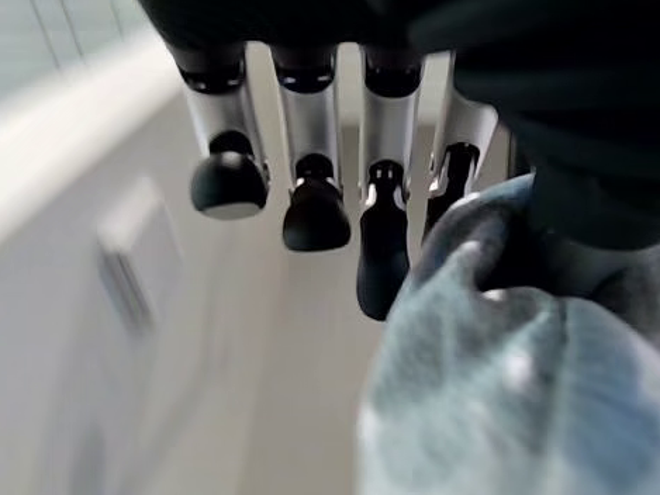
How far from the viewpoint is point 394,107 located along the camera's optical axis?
120 mm

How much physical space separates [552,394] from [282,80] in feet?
0.31

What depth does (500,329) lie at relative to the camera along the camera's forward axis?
0.09 m

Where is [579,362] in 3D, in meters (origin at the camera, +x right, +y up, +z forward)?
(0.047, -0.022, 0.078)

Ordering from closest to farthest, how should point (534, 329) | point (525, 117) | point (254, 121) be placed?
point (525, 117), point (534, 329), point (254, 121)

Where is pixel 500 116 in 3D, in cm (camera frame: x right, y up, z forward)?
(2.5, 1.9, 6.3)

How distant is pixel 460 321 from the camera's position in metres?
0.09

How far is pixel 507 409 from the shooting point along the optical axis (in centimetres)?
7.7

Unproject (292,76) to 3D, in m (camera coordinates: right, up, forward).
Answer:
(-0.009, 0.042, 0.112)

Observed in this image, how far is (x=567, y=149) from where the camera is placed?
56 mm

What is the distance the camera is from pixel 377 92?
116mm

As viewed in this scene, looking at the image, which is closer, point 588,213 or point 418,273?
point 588,213

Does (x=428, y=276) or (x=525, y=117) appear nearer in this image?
(x=525, y=117)

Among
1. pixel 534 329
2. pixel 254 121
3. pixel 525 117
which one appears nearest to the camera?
pixel 525 117

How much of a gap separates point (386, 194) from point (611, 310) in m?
0.07

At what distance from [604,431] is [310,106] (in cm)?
10.0

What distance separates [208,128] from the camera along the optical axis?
0.12m

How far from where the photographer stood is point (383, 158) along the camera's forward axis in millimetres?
137

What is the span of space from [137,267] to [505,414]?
29.6 cm

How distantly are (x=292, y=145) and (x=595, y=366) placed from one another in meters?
0.10

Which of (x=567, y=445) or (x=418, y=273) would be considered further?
(x=418, y=273)

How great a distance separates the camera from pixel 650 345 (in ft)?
0.26
